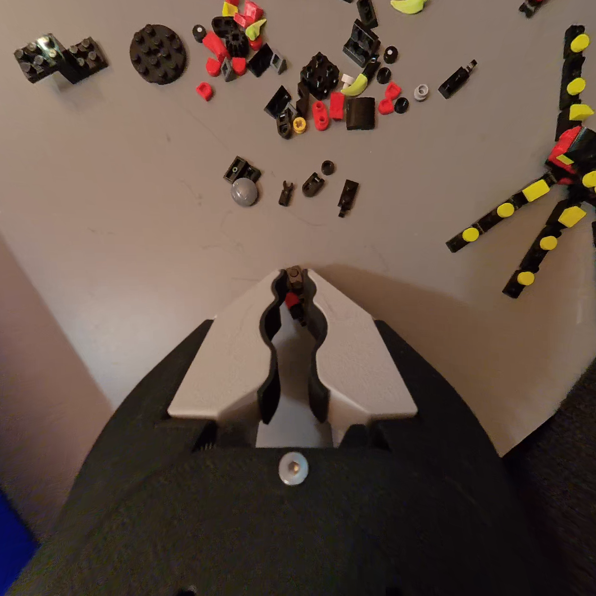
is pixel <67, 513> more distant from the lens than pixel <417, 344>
nope
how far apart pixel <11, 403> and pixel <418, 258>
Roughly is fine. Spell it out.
twenty-seven centimetres
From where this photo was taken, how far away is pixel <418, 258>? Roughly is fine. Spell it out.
sixteen centimetres
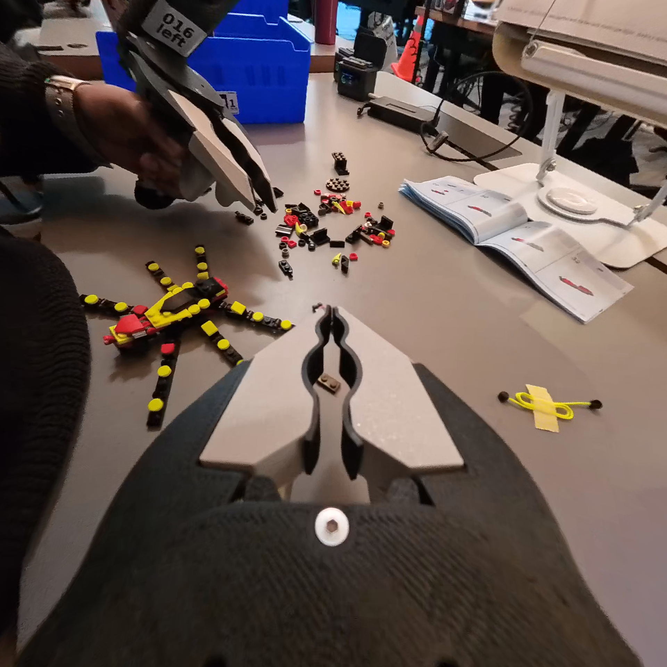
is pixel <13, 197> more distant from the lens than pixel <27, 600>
yep
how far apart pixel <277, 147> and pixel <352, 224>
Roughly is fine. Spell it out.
twenty-two centimetres
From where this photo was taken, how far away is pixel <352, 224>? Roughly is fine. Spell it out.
thirty-three centimetres
